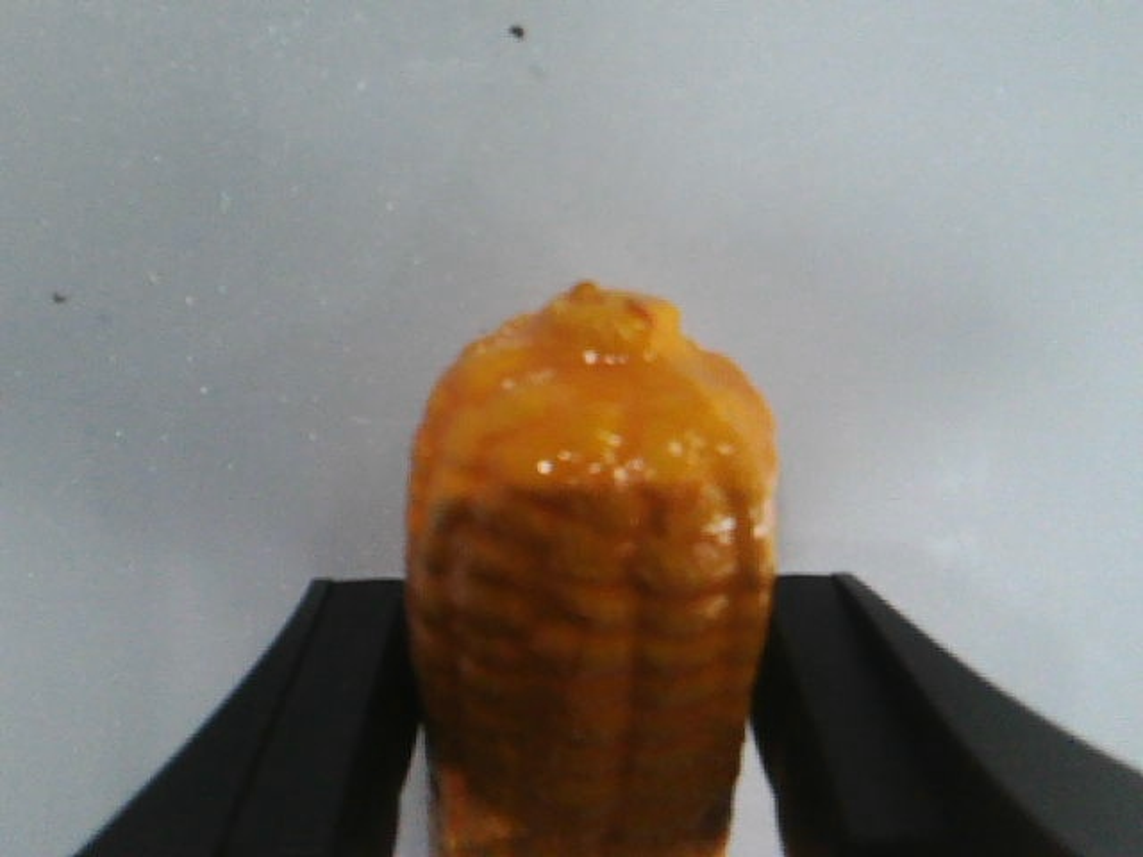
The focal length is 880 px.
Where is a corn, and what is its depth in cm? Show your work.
Position in the image: (593, 481)
Endpoints: (408, 570), (774, 570)
Span in the image = 774 - 408 = 366 px
True span ~ 3.9 cm
Distance from the camera = focal length * true span / span in the image = 880 * 3.9 / 366 = 9.4 cm
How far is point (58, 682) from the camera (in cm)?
13.8
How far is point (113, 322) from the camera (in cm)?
12.2
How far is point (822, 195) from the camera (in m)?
0.118
